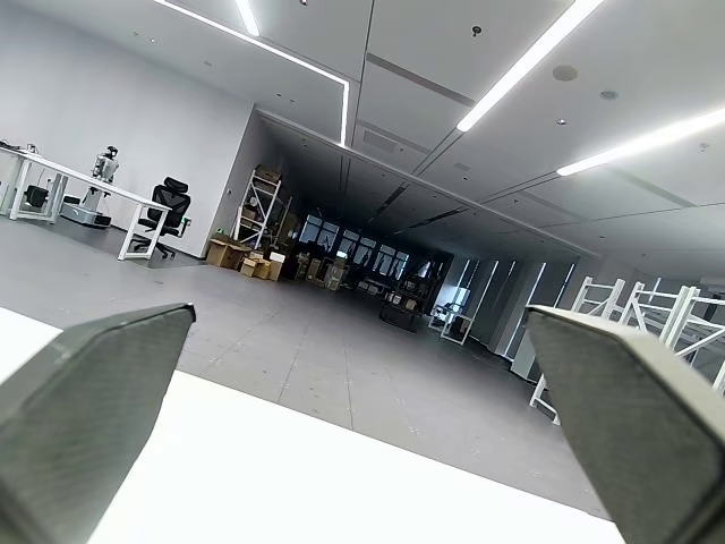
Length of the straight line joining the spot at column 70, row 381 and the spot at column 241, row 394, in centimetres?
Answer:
roughly 45.3 cm
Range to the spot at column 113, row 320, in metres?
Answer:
Its depth is about 0.069 m.
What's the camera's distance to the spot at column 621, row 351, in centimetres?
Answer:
About 6.0 cm from the camera.
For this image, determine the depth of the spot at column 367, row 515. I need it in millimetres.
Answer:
That's 342 mm.
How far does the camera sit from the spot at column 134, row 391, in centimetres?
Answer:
The depth is 6.9 cm.
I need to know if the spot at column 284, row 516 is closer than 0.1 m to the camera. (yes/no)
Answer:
no
